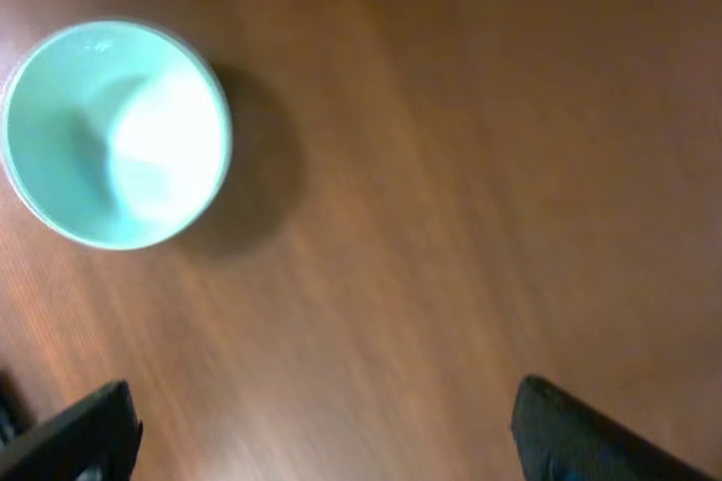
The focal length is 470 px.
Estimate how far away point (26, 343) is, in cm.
30.7
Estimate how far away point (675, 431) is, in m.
0.334
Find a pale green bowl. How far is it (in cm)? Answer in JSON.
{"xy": [116, 120], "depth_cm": 29.4}
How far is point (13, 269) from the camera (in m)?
0.302
